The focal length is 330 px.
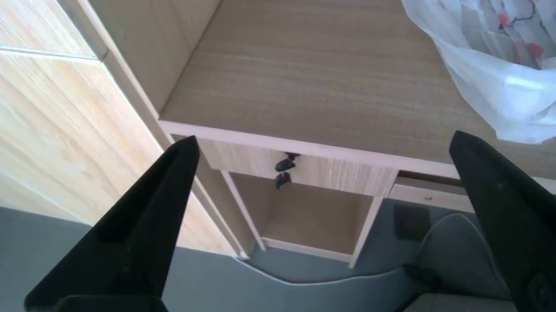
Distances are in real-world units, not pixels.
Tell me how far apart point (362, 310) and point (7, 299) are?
3.263 ft

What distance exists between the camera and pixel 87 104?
386 mm

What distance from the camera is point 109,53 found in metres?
0.328

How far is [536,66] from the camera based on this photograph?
0.393m

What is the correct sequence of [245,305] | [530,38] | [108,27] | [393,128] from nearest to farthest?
[108,27], [393,128], [530,38], [245,305]

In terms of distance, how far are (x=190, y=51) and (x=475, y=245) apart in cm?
91.0

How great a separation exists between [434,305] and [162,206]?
945 millimetres

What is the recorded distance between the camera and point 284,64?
1.449 ft

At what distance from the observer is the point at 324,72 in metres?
0.428

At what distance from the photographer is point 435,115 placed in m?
0.377

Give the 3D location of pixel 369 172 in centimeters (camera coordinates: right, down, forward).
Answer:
(12.0, 2.2, 42.6)

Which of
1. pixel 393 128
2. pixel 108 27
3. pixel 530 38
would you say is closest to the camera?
pixel 108 27

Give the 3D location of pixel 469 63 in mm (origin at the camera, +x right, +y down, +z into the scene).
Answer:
(200, -97, 333)

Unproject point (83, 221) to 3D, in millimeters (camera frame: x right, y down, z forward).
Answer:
(-497, 169, 858)

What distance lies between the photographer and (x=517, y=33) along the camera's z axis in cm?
42.5

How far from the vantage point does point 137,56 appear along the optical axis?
0.356 m

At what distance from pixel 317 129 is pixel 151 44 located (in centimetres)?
21.0

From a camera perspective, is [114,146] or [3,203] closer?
[114,146]

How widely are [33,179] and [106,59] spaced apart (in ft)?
1.534

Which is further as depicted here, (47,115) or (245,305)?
(245,305)

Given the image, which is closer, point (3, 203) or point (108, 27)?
point (108, 27)

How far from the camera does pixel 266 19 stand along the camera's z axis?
0.495 metres

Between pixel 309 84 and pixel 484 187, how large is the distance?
1.087ft
